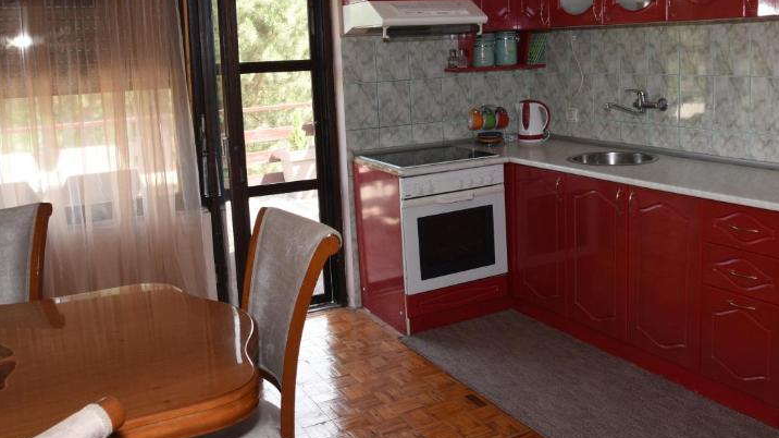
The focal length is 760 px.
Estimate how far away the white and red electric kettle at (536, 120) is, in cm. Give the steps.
Edges: (533, 99), (533, 141)
Real span ≈ 25.2 cm
Apparent span = 141 − 99 = 42 px
Distance = focal length × real span ÷ apparent span = 760 × 25.2 ÷ 42 = 456.0 cm
